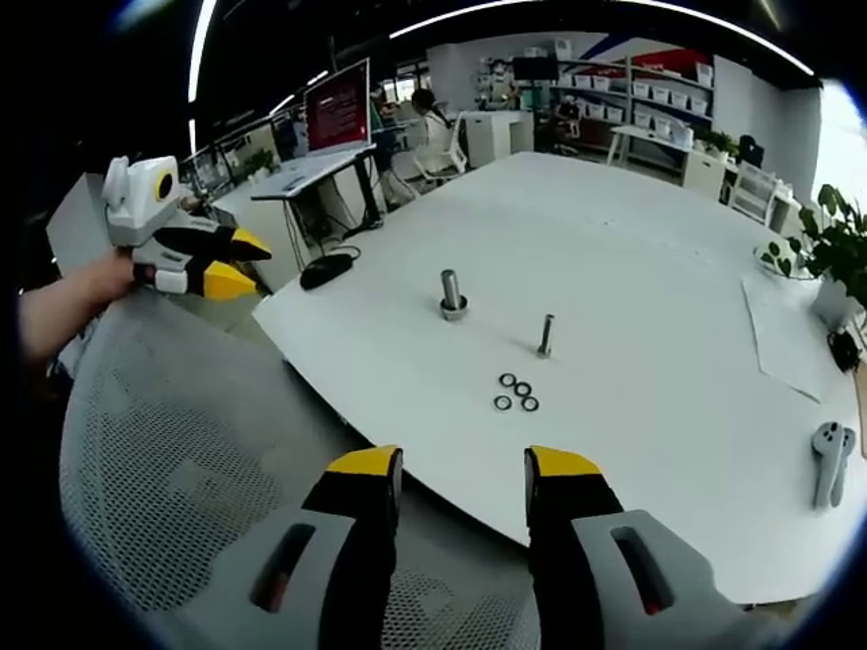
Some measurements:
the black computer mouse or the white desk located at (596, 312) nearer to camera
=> white desk
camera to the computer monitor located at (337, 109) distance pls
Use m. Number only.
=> 0.579
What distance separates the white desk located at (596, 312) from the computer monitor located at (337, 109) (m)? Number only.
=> 0.810
